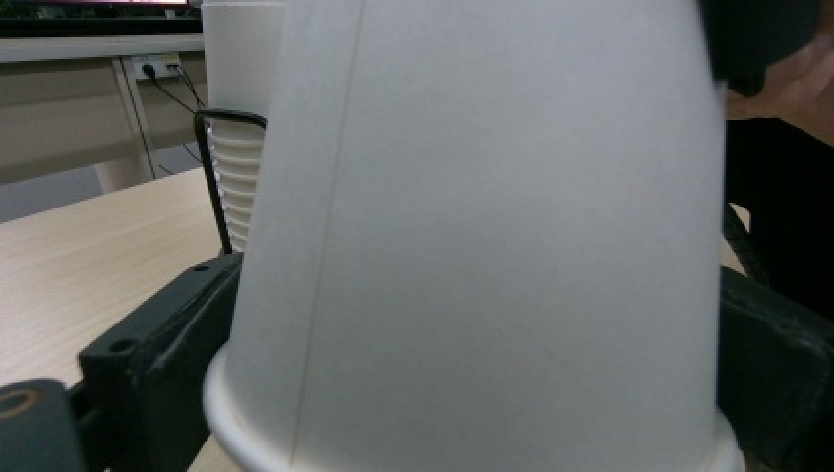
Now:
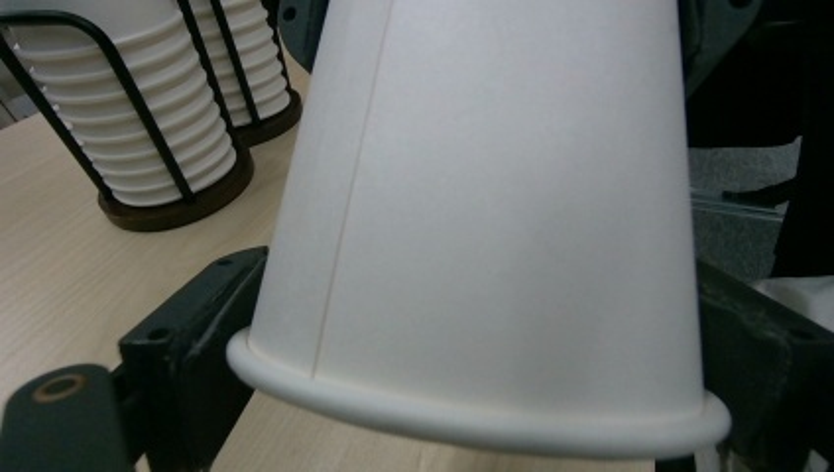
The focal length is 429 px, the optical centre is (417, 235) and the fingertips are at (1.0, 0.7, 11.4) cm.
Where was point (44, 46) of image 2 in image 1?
[230, 134]
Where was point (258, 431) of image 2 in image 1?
out of view
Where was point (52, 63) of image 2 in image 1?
[231, 148]
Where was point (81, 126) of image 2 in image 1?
[231, 196]
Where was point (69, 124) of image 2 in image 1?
[222, 192]
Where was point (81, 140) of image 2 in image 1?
[226, 206]
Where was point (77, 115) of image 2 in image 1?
[234, 187]
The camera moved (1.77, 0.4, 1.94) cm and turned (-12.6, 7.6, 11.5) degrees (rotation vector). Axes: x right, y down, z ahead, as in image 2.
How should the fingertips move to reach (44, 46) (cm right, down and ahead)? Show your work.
Match in image 1: (230, 134)
Lens distortion: small
Without the rotation = (230, 134) rotated by (12.6, -7.6, -11.5) degrees = (111, 69)
Parallax in x = 111 - 44 = 67 px
Pixels from centre = 111 - 417 = -306 px
Depth = (focal length * move right - pixels from centre * move ahead) / parallax = (429 * 1.77 - (-306) * 1.94) / 67 = (759.33 - (-593.64)) / 67 = 1352.97 / 67 = 20.2 cm
Right of the camera: about -17.8 cm
Down from the camera: about -9.0 cm
From the fingertips = (right, down, depth) - fingertips = (-17.8, -9.0, 20.2) - (1.0, 0.7, 11.4) = (-18.8, -9.7, 8.8) cm
Between the fingers? no
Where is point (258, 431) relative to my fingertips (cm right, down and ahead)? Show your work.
Match in image 1: out of view, so can't triangulate
Estimated depth: about 16.4 cm
Right of the camera = (x - centre x) * depth / focal length = (258 - 417) * 16.4 / 429 = -6.1 cm
Down from the camera = (y - centre y) * depth / focal length = (431 - 235) * 16.4 / 429 = 7.5 cm
From the fingertips = (right, down, depth) - fingertips = (-6.1, 7.5, 16.4) - (1.0, 0.7, 11.4) = (-7.1, 6.8, 5.0) cm
Between the fingers? no
